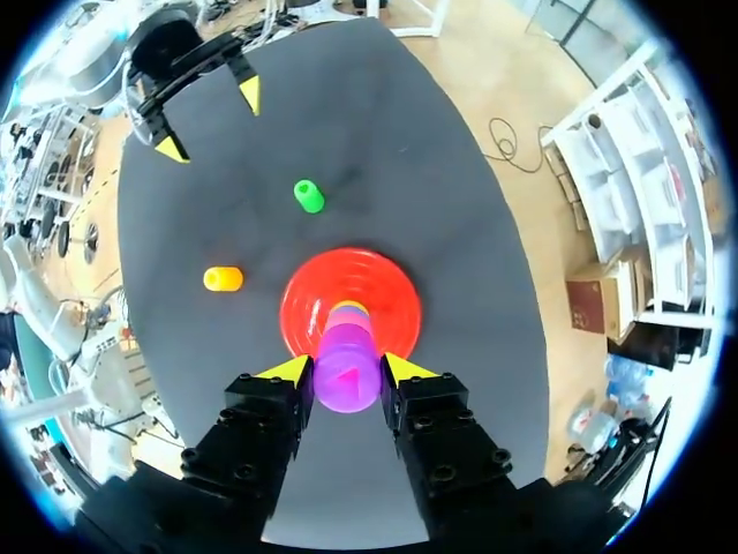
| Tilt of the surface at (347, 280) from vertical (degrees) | 87° |
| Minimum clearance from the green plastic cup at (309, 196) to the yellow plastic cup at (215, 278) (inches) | 4.6 inches |
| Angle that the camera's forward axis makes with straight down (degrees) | 1° |
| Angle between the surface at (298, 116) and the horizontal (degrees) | 0° |
